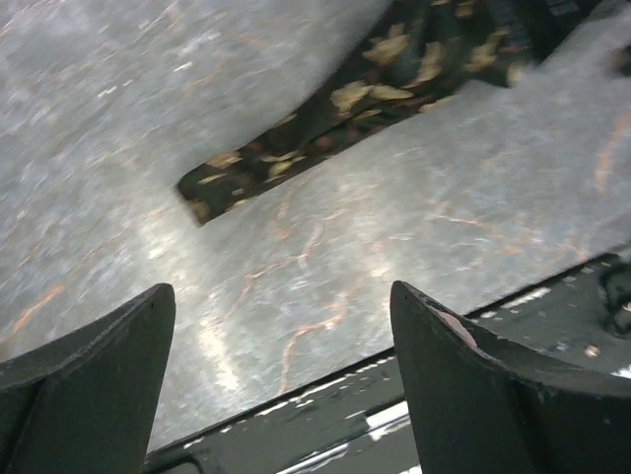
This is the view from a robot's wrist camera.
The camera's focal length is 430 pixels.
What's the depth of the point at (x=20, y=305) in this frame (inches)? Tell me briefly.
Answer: About 12.9 inches from the camera.
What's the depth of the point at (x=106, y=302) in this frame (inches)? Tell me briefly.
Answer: Roughly 13.4 inches.
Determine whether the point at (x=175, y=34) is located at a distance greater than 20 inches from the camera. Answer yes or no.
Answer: No.
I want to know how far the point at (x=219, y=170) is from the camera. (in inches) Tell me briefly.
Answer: Maybe 12.5 inches.
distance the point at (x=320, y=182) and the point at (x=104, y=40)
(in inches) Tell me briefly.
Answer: ~7.9 inches
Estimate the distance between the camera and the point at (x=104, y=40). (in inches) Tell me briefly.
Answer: Roughly 12.3 inches from the viewpoint.
